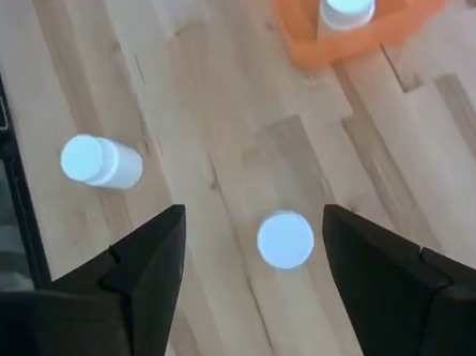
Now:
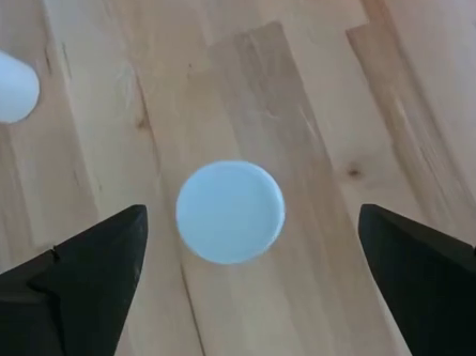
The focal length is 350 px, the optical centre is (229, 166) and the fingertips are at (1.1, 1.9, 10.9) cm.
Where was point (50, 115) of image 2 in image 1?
[151, 183]
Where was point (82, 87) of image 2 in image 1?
[172, 162]
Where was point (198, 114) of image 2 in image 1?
[250, 177]
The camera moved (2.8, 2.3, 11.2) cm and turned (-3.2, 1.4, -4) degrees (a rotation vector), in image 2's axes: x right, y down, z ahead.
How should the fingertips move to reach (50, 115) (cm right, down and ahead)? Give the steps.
In image 1: (151, 183)
Lens distortion: small
With the camera's turn undone = (151, 183) rotated by (3.2, -1.4, 4) degrees = (142, 158)
Disparity in x = 142 - 50 = 92 px
Pixels from centre = 142 - 229 = -87 px
Depth = (focal length * move right - pixels from centre * move ahead) / disparity = (350 * 2.8 - (-87) * 11.2) / 92 = (980 - (-974.4)) / 92 = 1954.4 / 92 = 21.2 cm
Right of the camera = (x - centre x) * depth / focal length = (50 - 229) * 21.2 / 350 = -10.8 cm
Down from the camera = (y - centre y) * depth / focal length = (115 - 166) * 21.2 / 350 = -3.1 cm
From the fingertips = (right, down, depth) - fingertips = (-10.8, -3.1, 21.2) - (1.1, 1.9, 10.9) = (-11.9, -5.0, 10.3) cm
If I closed now, would that point be between the fingertips? no
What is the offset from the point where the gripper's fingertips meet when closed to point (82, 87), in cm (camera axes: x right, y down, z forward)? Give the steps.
In image 1: (172, 162)
Lens distortion: small
With the camera's turn undone = (172, 162) rotated by (3.2, -1.4, 4) degrees = (164, 138)
Disparity in x = 164 - 82 = 82 px
Pixels from centre = 164 - 229 = -65 px
Depth = (focal length * move right - pixels from centre * move ahead) / disparity = (350 * 2.8 - (-65) * 11.2) / 82 = (980 - (-728)) / 82 = 1708 / 82 = 20.8 cm
Right of the camera = (x - centre x) * depth / focal length = (82 - 229) * 20.8 / 350 = -8.7 cm
Down from the camera = (y - centre y) * depth / focal length = (87 - 166) * 20.8 / 350 = -4.7 cm
From the fingertips = (right, down, depth) - fingertips = (-8.7, -4.7, 20.8) - (1.1, 1.9, 10.9) = (-9.8, -6.6, 9.9) cm
If I closed now, would that point be between the fingertips? no
